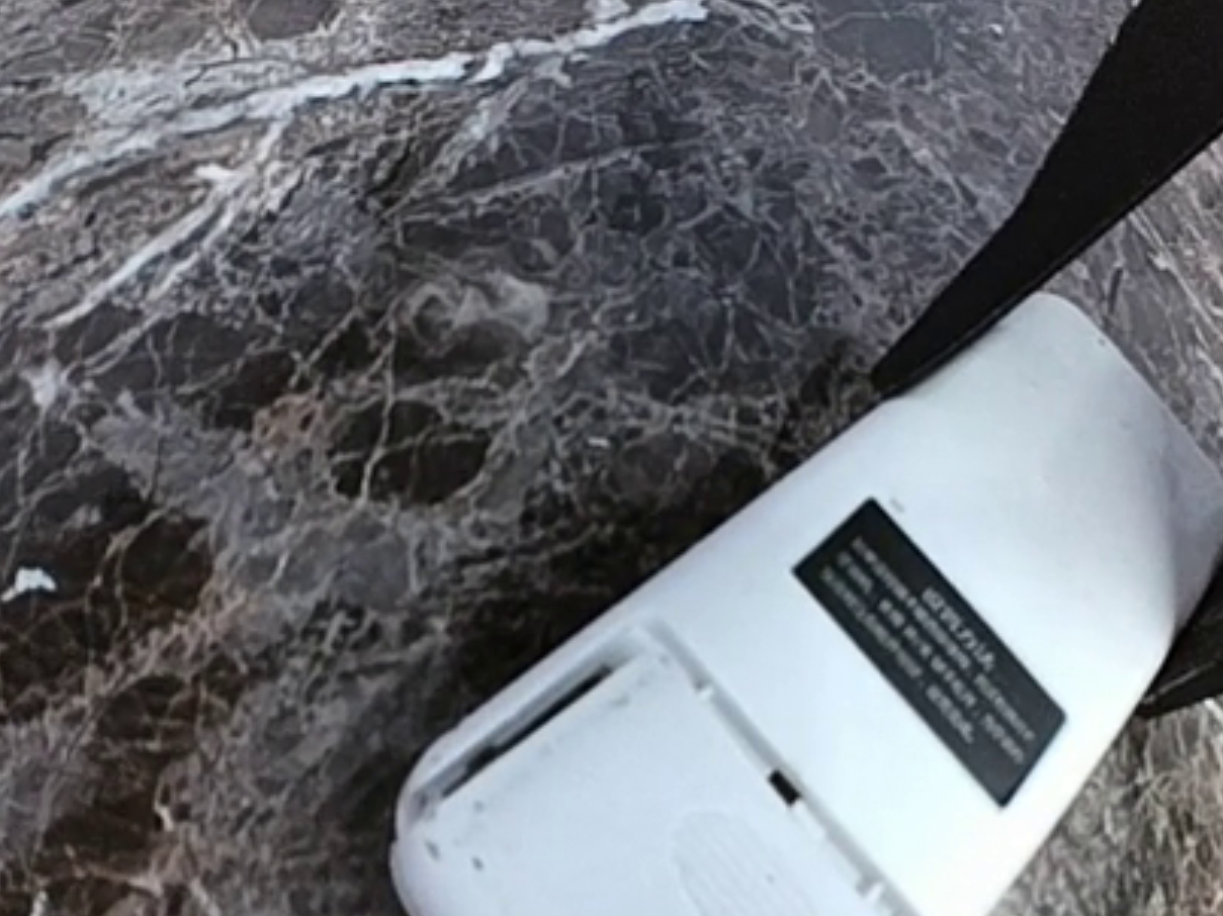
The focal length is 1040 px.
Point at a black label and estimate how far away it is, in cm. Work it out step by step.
Pixel: (896, 605)
Edges: (832, 536), (1036, 762)
Apparent size = √((1036 − 832)² + (762 − 536)²) = 304 px
Actual size ≈ 3.6 cm
Distance = focal length × actual size / apparent size = 1040 × 3.6 / 304 = 12.3 cm
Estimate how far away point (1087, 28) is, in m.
0.253
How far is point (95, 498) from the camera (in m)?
0.105
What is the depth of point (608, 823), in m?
0.094
